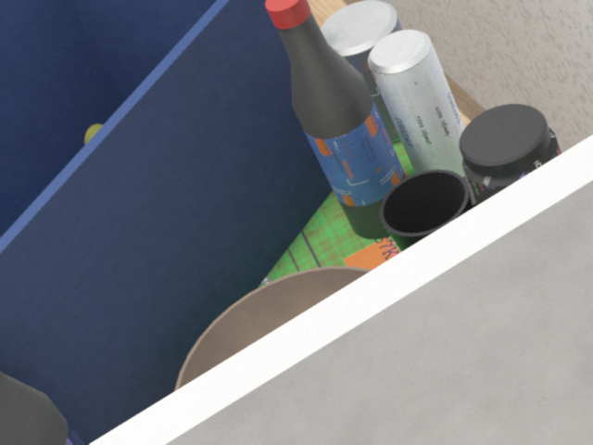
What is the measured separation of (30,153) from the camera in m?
1.319

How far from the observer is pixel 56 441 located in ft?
3.077

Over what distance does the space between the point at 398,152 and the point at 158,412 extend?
2.478 feet

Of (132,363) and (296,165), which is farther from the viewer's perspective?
(296,165)

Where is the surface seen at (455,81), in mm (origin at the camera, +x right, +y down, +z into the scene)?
(294, -261, 2544)

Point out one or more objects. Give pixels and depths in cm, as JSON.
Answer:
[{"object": "bottle", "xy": [338, 119], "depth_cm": 106.4}]

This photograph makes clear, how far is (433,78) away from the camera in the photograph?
1096 millimetres

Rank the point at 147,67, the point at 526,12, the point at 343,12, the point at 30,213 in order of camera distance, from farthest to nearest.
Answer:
the point at 526,12 > the point at 147,67 > the point at 343,12 > the point at 30,213

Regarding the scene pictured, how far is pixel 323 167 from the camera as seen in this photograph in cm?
111.4

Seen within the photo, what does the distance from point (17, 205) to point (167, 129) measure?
32.3 centimetres

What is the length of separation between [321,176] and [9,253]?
336 millimetres

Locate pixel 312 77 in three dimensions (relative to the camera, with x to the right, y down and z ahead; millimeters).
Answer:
(12, -111, 1050)

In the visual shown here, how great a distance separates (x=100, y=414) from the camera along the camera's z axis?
1.049 m

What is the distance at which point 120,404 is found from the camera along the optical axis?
1.063 m

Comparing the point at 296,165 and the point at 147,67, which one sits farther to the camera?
the point at 147,67

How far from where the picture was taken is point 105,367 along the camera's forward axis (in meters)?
1.043

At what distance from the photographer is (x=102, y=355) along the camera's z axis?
1039mm

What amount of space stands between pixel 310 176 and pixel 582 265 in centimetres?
68.7
